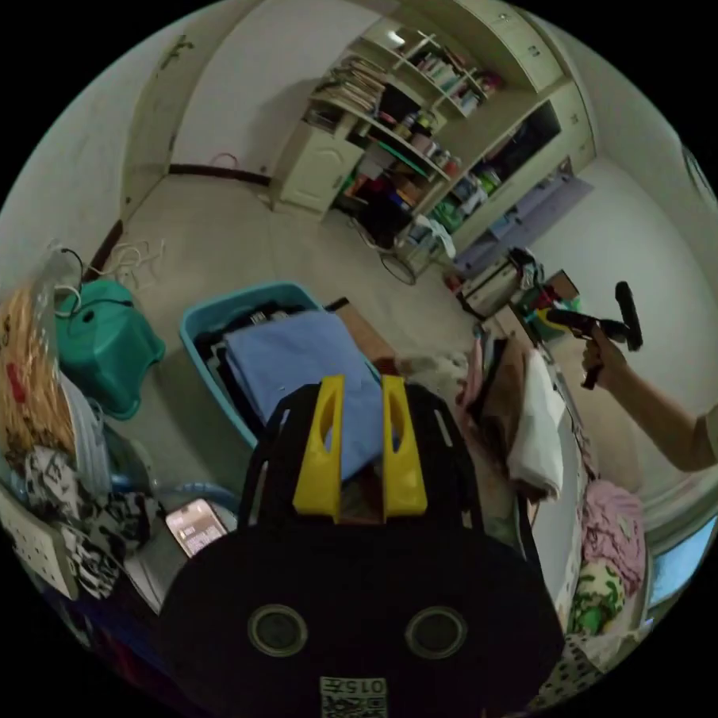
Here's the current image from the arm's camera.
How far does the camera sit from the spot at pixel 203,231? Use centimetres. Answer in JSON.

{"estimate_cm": 120.5}

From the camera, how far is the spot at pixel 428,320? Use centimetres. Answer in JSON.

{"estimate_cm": 211.9}

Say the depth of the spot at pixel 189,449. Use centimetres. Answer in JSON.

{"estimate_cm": 60.2}

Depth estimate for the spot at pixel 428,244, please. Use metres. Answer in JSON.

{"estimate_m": 2.548}

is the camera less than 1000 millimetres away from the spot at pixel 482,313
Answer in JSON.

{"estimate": false}

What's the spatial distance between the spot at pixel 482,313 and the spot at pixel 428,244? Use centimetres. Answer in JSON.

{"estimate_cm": 128.4}

